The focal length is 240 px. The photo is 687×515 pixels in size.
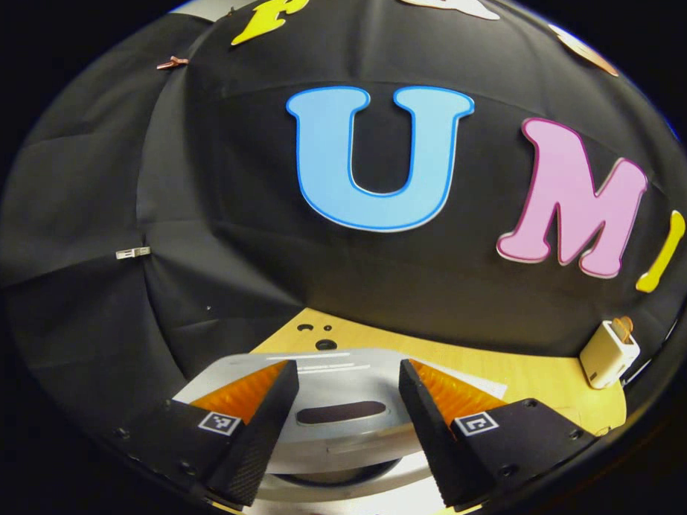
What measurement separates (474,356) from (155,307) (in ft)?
3.08

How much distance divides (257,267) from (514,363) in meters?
0.79

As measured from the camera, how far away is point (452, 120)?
11.06 inches

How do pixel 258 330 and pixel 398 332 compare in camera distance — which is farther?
pixel 258 330

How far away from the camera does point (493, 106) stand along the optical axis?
0.796 feet

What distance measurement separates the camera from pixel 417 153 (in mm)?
330

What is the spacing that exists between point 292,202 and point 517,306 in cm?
55.0

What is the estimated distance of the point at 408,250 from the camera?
435mm

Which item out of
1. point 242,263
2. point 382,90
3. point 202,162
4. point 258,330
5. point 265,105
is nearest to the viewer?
point 382,90

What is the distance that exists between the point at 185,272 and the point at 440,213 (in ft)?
2.23

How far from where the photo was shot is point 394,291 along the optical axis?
0.51 meters

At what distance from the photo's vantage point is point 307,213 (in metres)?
0.47

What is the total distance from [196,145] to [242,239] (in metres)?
0.32

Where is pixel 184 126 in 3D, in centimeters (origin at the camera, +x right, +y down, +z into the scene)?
(-42.7, -39.8, 43.9)

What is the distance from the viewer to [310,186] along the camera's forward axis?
41.7cm

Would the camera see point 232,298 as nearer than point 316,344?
No

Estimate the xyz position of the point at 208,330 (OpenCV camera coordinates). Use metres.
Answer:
(-0.449, 0.268, 0.662)

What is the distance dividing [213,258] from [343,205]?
17.32 inches

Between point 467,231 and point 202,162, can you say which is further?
point 202,162

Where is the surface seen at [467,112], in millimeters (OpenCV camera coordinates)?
(185, -252, 262)

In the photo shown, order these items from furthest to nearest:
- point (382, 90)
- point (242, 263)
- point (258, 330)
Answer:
point (258, 330), point (242, 263), point (382, 90)

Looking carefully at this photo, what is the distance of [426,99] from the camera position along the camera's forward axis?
276 mm

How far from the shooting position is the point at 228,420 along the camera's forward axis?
2.53 inches
